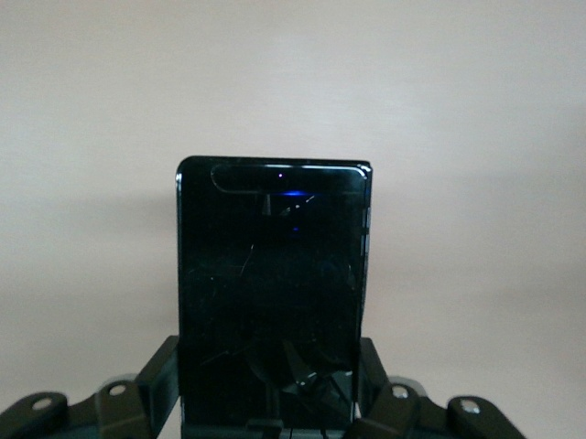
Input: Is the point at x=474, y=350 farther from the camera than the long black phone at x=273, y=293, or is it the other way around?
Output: The point at x=474, y=350
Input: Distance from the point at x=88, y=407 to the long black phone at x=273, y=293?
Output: Around 67 mm
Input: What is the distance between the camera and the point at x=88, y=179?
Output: Around 285 mm
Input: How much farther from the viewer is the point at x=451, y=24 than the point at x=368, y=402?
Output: Around 140 mm
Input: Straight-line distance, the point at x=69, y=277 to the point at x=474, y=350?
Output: Around 353 mm
